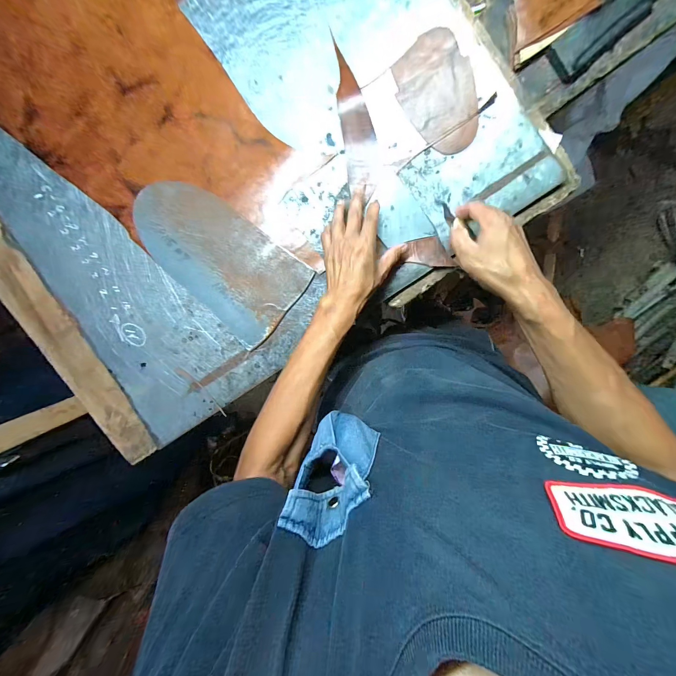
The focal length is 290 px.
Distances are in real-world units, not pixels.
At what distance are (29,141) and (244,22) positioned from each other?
1.242 ft

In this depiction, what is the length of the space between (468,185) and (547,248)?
106.0 centimetres

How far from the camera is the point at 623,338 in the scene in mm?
1123

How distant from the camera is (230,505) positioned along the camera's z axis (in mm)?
271

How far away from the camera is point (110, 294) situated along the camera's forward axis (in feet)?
1.614

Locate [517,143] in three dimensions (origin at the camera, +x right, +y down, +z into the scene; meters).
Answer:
(0.252, -0.273, 0.412)

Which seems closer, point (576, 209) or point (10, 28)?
point (10, 28)

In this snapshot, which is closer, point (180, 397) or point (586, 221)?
point (180, 397)

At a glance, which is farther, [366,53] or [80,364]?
[80,364]

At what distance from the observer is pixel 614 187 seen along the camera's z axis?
1214 mm

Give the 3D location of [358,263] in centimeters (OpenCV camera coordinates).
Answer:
(2.7, -9.8, 38.6)

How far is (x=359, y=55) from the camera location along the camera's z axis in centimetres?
42.4

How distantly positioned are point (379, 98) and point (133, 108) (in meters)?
0.376

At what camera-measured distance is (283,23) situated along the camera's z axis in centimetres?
42.7

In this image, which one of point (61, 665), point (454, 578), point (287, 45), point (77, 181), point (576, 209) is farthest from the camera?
point (576, 209)

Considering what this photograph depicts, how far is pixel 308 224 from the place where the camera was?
46.0 cm

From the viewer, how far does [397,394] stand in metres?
0.332

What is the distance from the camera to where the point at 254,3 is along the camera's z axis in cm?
42.6

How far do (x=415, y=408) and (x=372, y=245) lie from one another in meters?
0.216

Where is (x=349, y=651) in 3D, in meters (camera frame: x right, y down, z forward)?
(0.006, 0.150, 0.140)

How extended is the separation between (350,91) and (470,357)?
414 mm

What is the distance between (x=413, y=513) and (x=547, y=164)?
0.485 m

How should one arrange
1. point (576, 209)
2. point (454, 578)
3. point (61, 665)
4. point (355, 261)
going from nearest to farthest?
point (454, 578), point (355, 261), point (61, 665), point (576, 209)
